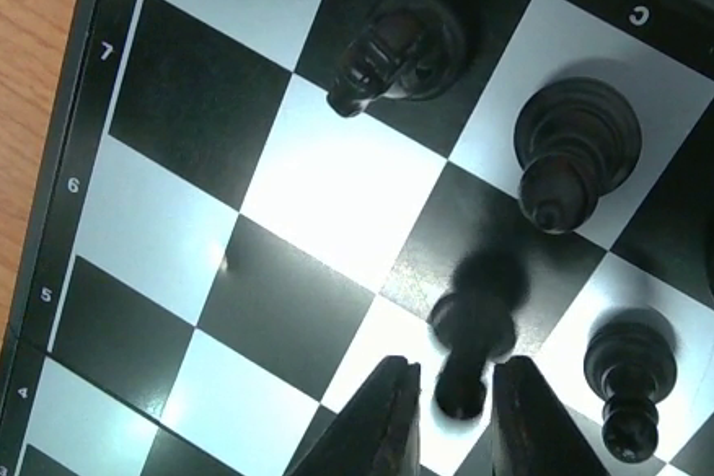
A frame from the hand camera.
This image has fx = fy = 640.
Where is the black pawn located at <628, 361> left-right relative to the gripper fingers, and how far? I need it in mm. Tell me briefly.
That's 28 mm right.

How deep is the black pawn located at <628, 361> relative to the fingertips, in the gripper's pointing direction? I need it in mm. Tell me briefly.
I'd say 11 mm.

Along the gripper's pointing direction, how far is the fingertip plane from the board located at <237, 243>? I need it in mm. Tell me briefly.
Approximately 36 mm.

